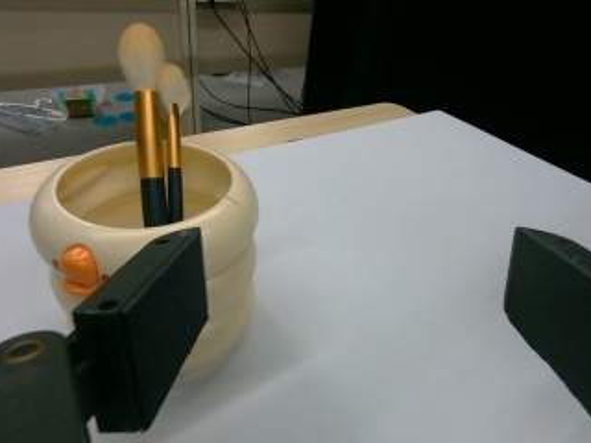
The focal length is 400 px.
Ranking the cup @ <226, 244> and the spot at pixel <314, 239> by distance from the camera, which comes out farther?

The spot at pixel <314, 239>

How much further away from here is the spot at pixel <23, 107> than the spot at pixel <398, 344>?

Around 1720 mm

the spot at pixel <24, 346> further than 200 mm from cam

No

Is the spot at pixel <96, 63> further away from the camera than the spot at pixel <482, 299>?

Yes

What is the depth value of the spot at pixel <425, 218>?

Around 368 mm

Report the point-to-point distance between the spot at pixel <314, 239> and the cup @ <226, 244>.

Around 153 mm

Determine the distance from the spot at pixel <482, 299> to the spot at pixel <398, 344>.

Around 86 mm

